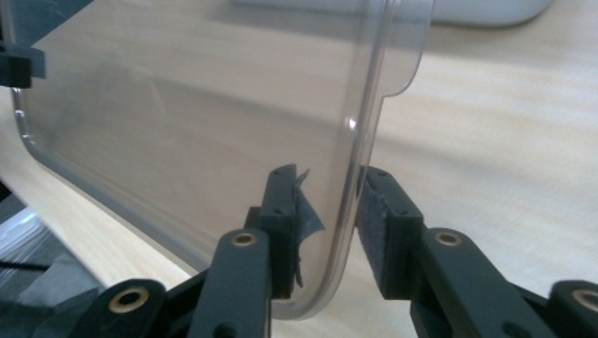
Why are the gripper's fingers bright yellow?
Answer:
They aren't yellow; the gripper's fingers are black or dark grey.
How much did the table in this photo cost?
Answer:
The photo can't tell me what the table cost.
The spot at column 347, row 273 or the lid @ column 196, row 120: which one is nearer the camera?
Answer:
Looking at the spot at column 347, row 273 and the lid @ column 196, row 120, the camera sits closer to the spot at column 347, row 273.
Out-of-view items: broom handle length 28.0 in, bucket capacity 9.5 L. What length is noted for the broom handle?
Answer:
28.0 in
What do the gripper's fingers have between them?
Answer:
The edge of a clear plastic lid.
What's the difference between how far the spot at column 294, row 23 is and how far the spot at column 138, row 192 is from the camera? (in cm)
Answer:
The depth of the spot at column 294, row 23 exceeds that of the spot at column 138, row 192 by 6.5cm.
